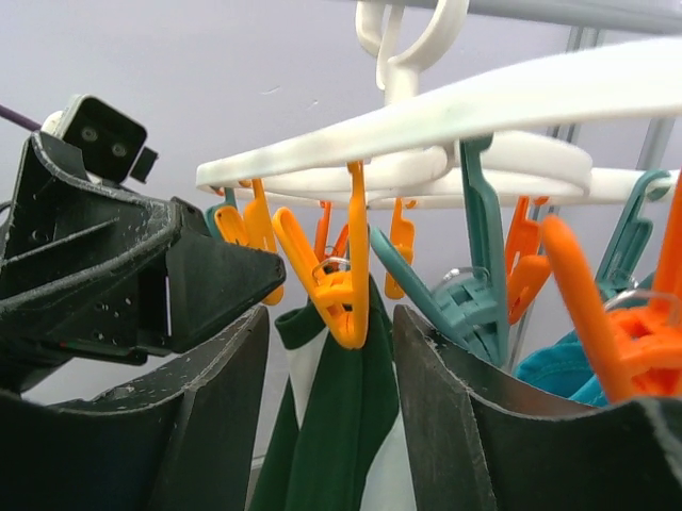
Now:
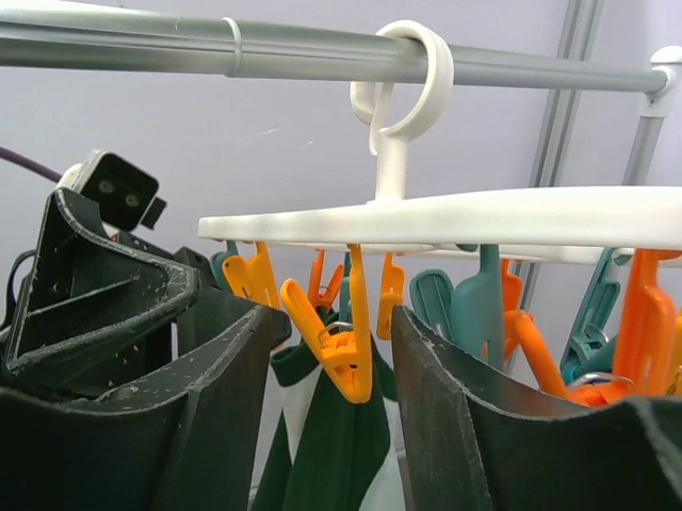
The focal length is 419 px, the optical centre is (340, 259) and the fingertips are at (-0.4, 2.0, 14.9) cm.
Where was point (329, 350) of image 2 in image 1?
[322, 288]
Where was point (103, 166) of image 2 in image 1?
[85, 111]
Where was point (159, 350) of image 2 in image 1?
[154, 306]
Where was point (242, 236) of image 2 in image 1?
[239, 177]
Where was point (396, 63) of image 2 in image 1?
out of view
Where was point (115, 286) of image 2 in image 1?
[95, 229]
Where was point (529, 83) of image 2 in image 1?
[548, 17]
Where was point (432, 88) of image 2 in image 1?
[445, 8]
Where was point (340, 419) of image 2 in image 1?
[348, 378]
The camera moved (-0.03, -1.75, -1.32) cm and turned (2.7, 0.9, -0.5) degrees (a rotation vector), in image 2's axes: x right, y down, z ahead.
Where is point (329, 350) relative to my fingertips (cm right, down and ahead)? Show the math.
Match in image 1: (322, 288)
Lens distortion: small
Corrected for the turn = (322, 288) rotated by (-2.7, -0.9, 0.5) degrees = (315, 308)
Parallax in y = 308 - 350 = -42 px
Pixels from centre = 308 - 259 = 49 px
Depth = (focal length × move down - pixels from centre × move ahead) / parallax = (419 × (-1.75) - 49 × (-1.32)) / (-42) = (-733.25 - (-64.68)) / (-42) = -668.57 / (-42) = 15.9 cm
Right of the camera = (x - centre x) × depth / focal length = (329 - 340) × 15.9 / 419 = -0.4 cm
Down from the camera = (y - centre y) × depth / focal length = (350 - 259) × 15.9 / 419 = 3.5 cm
From the fingertips = (right, down, depth) - fingertips = (-0.4, 3.5, 15.9) - (-0.4, 2.0, 14.9) = (0.0, 1.5, 1.0) cm
Between the fingers? maybe
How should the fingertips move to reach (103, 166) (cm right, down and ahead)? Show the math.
Match in image 1: (85, 111)
Lens distortion: small
Corrected for the turn = (85, 111) rotated by (-2.7, -0.9, 0.5) degrees = (81, 129)
Parallax in y = 129 - 166 = -37 px
Pixels from centre = 129 - 259 = -130 px
Depth = (focal length × move down - pixels from centre × move ahead) / parallax = (419 × (-1.75) - (-130) × (-1.32)) / (-37) = (-733.25 - 171.6) / (-37) = -904.85 / (-37) = 24.5 cm
Right of the camera ≈ -14.0 cm
Down from the camera ≈ -5.5 cm
From the fingertips = (right, down, depth) - fingertips = (-14.0, -5.5, 24.5) - (-0.4, 2.0, 14.9) = (-13.6, -7.5, 9.6) cm
Between the fingers? no
